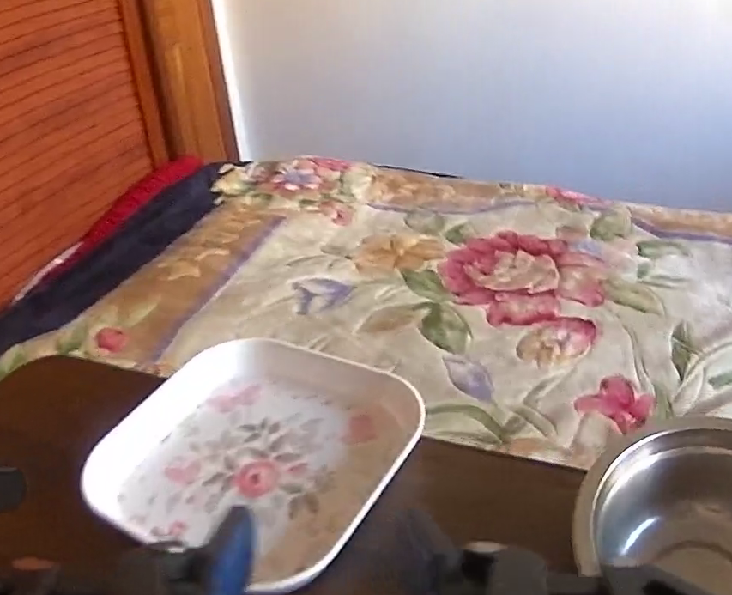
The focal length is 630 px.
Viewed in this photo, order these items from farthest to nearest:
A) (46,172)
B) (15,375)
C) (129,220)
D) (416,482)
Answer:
1. (129,220)
2. (46,172)
3. (15,375)
4. (416,482)

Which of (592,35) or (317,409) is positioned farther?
(592,35)

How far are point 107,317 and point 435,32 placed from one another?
53.78 inches

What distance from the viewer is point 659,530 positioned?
9.47 inches

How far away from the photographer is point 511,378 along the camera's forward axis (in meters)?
0.755

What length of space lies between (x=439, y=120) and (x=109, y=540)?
1.819m

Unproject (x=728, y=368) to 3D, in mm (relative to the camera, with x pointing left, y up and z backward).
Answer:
(-477, -80, -733)

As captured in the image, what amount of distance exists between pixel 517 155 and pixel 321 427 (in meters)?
1.714

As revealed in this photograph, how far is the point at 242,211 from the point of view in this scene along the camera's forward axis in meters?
1.147

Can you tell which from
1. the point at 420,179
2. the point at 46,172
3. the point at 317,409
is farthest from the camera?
the point at 420,179

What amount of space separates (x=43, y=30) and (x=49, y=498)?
859 millimetres

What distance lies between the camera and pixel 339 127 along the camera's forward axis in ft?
6.778

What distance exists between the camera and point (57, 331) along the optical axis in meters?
0.806

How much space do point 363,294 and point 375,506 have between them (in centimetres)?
65.8

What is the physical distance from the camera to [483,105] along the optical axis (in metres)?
1.842

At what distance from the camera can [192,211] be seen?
44.30 inches

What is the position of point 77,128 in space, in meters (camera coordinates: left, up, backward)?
(0.480, 0.298, -0.973)

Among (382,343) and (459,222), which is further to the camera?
(459,222)

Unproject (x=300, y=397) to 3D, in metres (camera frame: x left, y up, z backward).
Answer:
(0.035, -0.054, -0.341)

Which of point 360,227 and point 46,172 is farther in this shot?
point 360,227

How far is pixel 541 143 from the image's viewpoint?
72.06 inches

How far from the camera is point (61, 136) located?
37.18 inches

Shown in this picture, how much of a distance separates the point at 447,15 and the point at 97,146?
1.152 m
